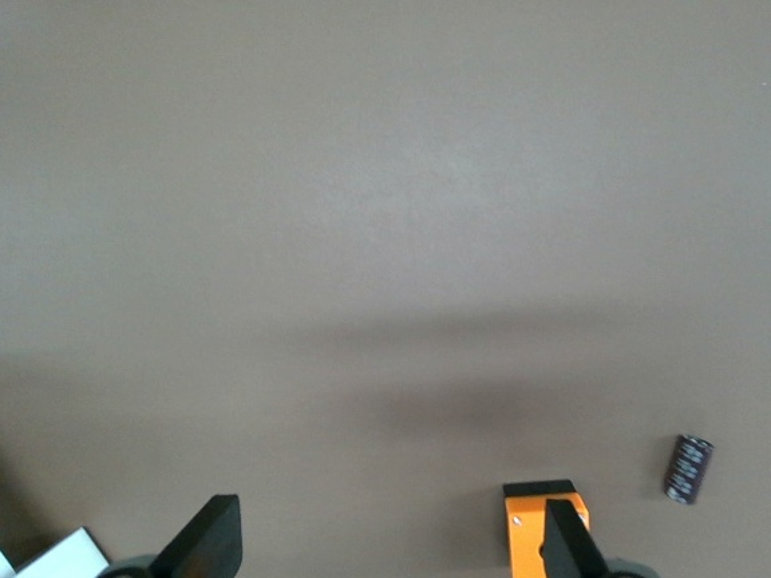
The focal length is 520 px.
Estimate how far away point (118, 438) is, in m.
0.537
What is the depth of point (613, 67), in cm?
47.0
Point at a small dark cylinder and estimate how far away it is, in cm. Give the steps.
Pixel: (688, 468)
Edges: (676, 500), (697, 437)
Size in the image = sqrt((697 - 676)^2 + (500 - 437)^2) = 66 px
True size ≈ 6.6 cm
Distance from the camera = focal length * true size / size in the image = 520 * 6.6 / 66 = 52.0 cm
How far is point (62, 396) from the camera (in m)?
0.532
